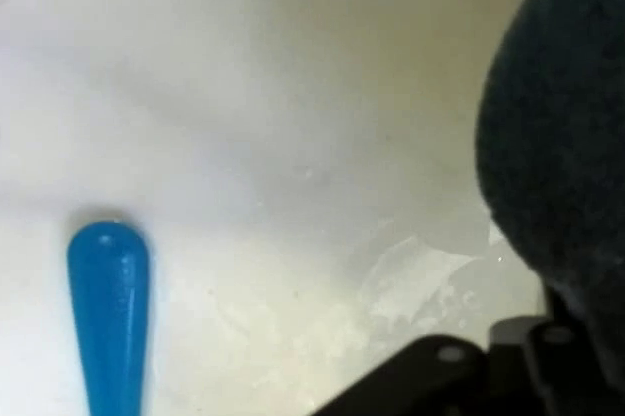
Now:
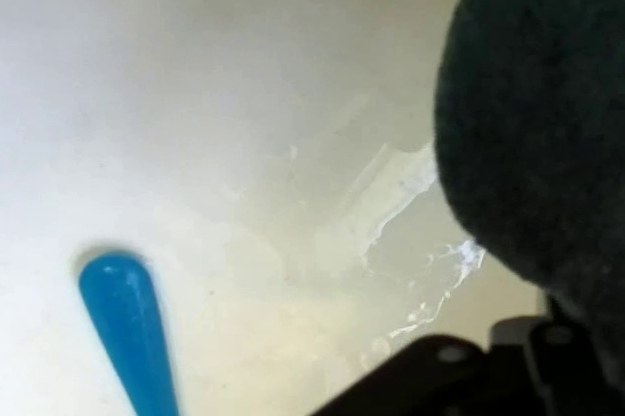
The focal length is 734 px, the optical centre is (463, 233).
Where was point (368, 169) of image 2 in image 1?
[409, 183]
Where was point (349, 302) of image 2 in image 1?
[358, 333]
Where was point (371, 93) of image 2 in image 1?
[428, 100]
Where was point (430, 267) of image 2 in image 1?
[455, 310]
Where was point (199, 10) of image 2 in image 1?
out of view
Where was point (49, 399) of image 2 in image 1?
out of view
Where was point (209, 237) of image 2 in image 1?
[222, 225]
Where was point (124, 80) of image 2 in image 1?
[174, 32]
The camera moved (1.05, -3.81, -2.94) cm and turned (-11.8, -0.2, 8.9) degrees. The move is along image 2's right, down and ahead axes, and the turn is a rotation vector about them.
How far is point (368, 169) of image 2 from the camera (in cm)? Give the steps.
Same point in image 1: (409, 183)
Lens distortion: small
Corrected for the turn = (409, 183) rotated by (11.8, 0.2, -8.9) degrees = (390, 37)
Shift in y = 37 - 169 = -132 px
Pixels from centre = 37 - 233 = -196 px
Depth = (focal length * move down - pixels from centre * move ahead) / shift = (734 * (-3.81) - (-196) * (-2.94)) / (-132) = (-2796.54 - 576.24) / (-132) = -3372.78 / (-132) = 25.6 cm
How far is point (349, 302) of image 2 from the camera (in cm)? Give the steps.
Same point in image 1: (358, 333)
Lens distortion: small
Corrected for the turn = (358, 333) rotated by (11.8, 0.2, -8.9) degrees = (366, 196)
Shift in y = 196 - 302 = -106 px
Pixels from centre = 196 - 233 = -37 px
Depth = (focal length * move down - pixels from centre * move ahead) / shift = (734 * (-3.81) - (-37) * (-2.94)) / (-106) = (-2796.54 - 108.78) / (-106) = -2905.32 / (-106) = 27.4 cm
